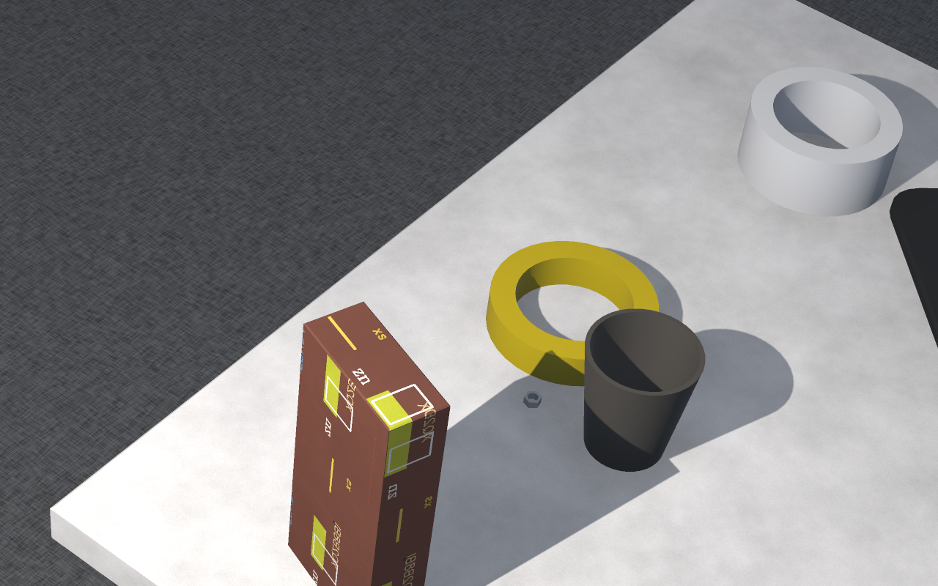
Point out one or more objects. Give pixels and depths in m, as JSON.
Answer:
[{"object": "cup", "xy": [643, 365], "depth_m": 1.232}, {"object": "box", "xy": [364, 455], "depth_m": 1.020}]

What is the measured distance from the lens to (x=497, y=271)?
51.28 inches

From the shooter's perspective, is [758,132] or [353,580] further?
[758,132]

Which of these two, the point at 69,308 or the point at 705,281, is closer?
the point at 705,281

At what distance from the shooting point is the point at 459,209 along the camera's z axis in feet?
4.52

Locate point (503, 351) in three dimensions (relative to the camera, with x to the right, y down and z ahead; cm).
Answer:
(2.2, 3.7, 127.9)

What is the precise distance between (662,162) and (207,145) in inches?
53.42

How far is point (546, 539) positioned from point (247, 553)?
0.566ft

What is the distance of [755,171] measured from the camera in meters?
1.42

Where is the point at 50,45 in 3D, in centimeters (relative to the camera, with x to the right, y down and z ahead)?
(-58.1, -34.4, 282.0)

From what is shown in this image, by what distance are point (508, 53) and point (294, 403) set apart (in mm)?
1741

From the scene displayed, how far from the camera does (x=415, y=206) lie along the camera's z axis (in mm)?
2656

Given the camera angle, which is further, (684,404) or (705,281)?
(705,281)

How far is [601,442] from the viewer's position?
1.21 metres

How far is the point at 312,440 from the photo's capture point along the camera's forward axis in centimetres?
107.2

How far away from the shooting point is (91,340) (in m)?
2.42

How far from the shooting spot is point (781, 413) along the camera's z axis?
127.1cm

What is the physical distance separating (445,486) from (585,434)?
0.306 ft
